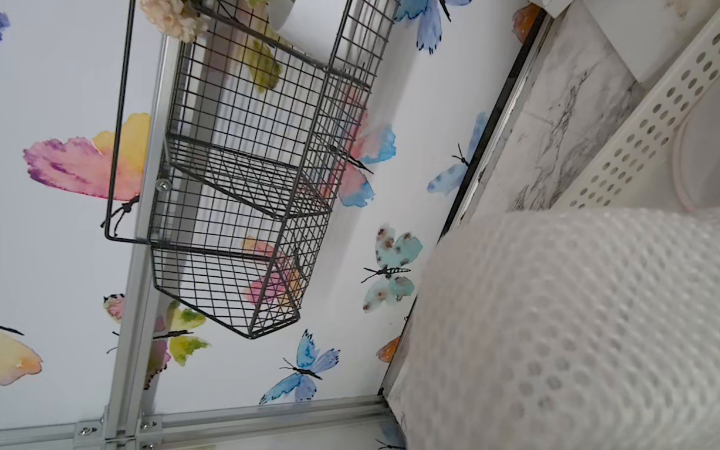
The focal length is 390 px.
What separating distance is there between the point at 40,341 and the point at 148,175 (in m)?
0.229

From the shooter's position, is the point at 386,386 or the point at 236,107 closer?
the point at 236,107

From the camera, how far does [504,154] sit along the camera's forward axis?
0.546 m

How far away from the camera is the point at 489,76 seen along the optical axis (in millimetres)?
570

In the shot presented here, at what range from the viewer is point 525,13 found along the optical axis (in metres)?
0.541

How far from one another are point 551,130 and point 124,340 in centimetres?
55.8

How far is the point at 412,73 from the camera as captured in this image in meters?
0.534

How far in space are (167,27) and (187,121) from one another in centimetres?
9.2

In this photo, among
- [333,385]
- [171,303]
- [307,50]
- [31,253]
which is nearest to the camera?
[307,50]

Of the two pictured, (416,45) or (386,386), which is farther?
(386,386)

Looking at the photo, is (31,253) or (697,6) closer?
(697,6)

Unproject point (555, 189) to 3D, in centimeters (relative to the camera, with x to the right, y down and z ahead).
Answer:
(24.4, -4.2, 45.9)

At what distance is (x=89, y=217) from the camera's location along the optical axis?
0.472 meters

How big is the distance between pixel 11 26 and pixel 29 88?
0.044 metres

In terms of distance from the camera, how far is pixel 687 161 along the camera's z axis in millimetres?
321

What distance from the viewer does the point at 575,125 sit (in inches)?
17.76

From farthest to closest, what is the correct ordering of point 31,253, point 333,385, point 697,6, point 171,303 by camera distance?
point 333,385 → point 171,303 → point 31,253 → point 697,6

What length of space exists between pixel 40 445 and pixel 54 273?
0.215 meters

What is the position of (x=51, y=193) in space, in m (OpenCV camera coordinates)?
(-0.287, -0.024, 0.452)

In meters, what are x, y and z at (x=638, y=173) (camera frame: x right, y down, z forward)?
(0.274, -0.049, 0.351)

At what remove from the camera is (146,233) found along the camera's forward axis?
0.453 metres

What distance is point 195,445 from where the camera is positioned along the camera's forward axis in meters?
0.607

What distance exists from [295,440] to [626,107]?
2.154ft
